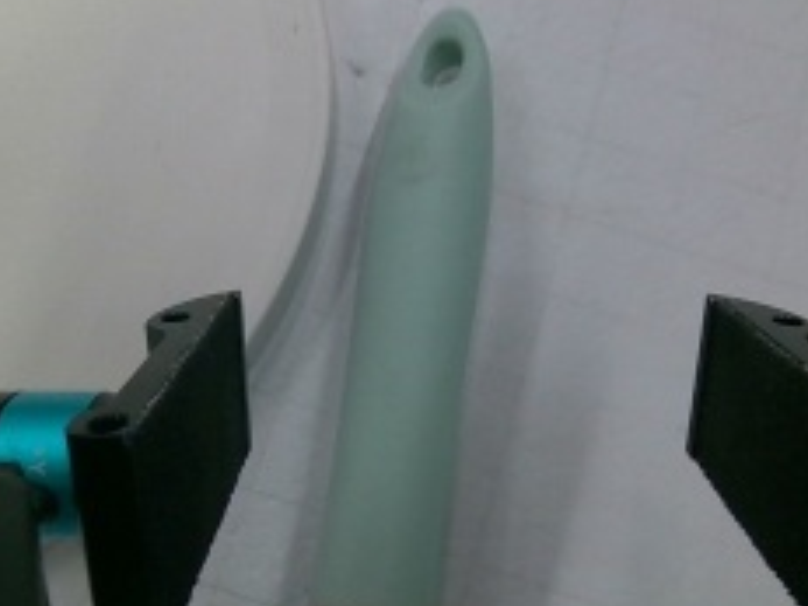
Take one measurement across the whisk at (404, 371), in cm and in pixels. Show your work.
True span ≈ 2.1 cm
Edges: (347, 364), (458, 378)
Span in the image = √((458 − 347)² + (378 − 364)²) = 112 px
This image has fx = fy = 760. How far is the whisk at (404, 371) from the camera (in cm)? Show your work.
Depth = focal length × true span ÷ span in the image = 760 × 2.1 ÷ 112 = 14.2 cm
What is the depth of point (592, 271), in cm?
16.7
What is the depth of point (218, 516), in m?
0.09
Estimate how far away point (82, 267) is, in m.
0.15
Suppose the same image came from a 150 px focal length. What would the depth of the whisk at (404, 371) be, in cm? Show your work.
Depth = focal length × true span ÷ span in the image = 150 × 2.1 ÷ 112 = 2.8 cm
